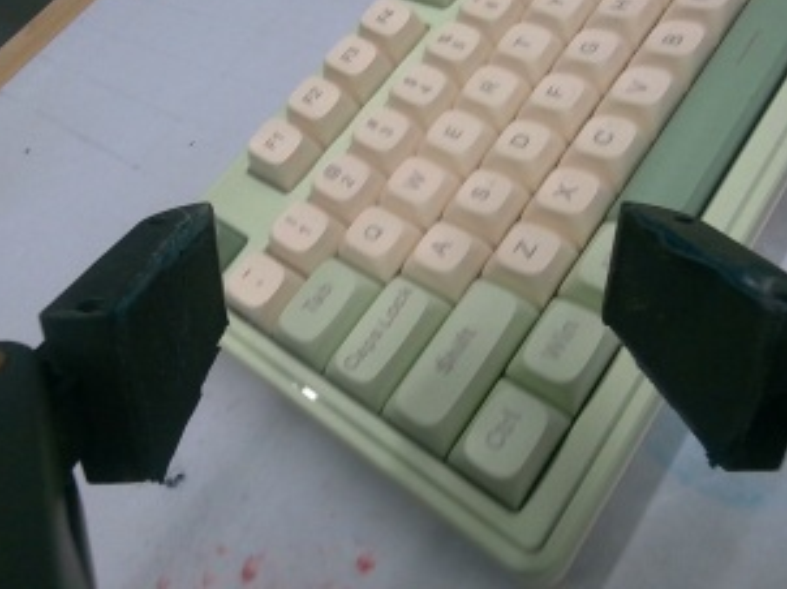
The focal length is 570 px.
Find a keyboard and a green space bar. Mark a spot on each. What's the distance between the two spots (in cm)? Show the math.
Keyboard: at (538, 92), depth ≈ 15.8 cm
Green space bar: at (686, 162), depth ≈ 13.6 cm
Offset in the image plane ≈ 3.9 cm
Depth offset = 15.8 − 13.6 = 2.2 cm
Straight-line distance = √(offset in the image plane² + depth offset²) = √(3.9² + 2.2²) = 4.5 cm
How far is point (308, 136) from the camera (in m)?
0.172
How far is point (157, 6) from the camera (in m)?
0.319
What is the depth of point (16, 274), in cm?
24.0
